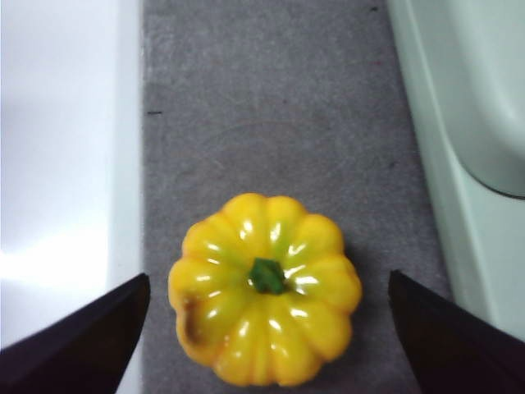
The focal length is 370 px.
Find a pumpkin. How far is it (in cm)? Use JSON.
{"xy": [264, 287], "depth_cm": 12.4}
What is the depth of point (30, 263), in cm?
19.6
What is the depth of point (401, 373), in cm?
17.7
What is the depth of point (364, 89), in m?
0.223
